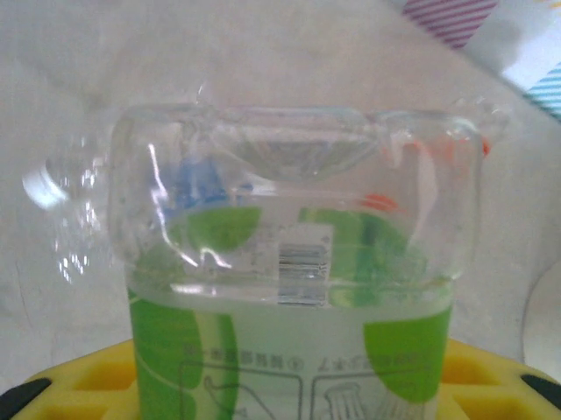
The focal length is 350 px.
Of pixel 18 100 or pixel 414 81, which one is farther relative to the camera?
pixel 414 81

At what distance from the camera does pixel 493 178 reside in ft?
1.119

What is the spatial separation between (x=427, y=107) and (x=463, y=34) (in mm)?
110

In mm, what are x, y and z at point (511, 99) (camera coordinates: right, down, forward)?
(263, -126, 382)

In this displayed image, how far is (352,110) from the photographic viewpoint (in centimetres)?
35.2

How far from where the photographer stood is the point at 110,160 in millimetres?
301

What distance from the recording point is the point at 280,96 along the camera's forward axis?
1.148 feet

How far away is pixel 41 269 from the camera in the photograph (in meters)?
0.265

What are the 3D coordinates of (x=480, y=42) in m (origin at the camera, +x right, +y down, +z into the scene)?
(0.231, -0.191, 0.385)

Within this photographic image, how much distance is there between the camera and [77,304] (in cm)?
25.9

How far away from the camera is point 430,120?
1.168ft

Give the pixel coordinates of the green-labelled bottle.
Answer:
(289, 289)

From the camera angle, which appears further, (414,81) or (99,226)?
(414,81)

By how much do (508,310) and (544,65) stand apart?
261mm

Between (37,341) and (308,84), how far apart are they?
0.328 meters

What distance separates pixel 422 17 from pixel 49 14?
0.417 metres

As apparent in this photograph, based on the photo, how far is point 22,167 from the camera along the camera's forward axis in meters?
0.294
